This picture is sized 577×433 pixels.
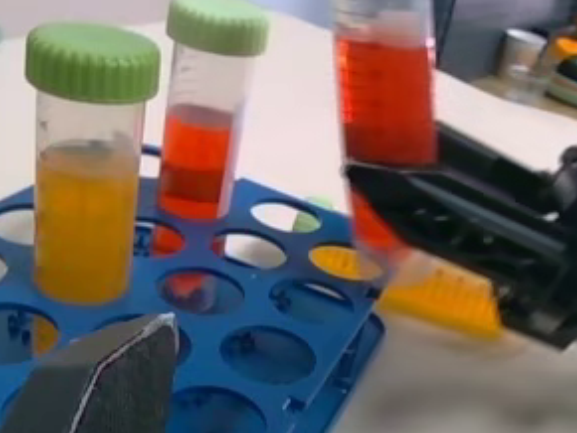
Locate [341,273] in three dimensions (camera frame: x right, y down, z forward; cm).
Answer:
(1.9, 2.0, 27.3)

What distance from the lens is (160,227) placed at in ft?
0.94

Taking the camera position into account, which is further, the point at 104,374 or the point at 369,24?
the point at 369,24

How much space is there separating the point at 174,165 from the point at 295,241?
0.05 metres

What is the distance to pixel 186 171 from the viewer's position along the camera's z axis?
0.935 feet

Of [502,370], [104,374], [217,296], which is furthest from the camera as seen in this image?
[502,370]

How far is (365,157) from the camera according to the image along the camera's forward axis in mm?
250

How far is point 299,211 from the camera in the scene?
12.36 inches

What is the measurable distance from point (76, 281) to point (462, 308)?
17.9 centimetres

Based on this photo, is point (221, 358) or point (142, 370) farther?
point (221, 358)

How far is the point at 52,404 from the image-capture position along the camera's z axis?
0.07 m

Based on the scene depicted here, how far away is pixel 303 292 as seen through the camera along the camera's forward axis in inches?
10.36

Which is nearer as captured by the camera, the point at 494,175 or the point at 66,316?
the point at 66,316

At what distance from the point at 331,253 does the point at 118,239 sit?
0.285ft

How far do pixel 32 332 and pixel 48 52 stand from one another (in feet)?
0.26

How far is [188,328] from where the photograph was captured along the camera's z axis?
0.23 meters

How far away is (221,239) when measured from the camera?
0.29m

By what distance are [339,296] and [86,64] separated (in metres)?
0.11

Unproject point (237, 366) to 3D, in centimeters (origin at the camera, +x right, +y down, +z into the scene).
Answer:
(-1.4, 4.4, 22.6)

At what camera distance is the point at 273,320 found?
0.779ft

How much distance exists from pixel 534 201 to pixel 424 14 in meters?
0.09

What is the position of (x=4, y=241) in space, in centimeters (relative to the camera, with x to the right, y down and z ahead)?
(-8.9, 0.8, 25.0)

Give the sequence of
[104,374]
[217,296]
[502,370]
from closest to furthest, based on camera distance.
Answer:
[104,374] < [217,296] < [502,370]
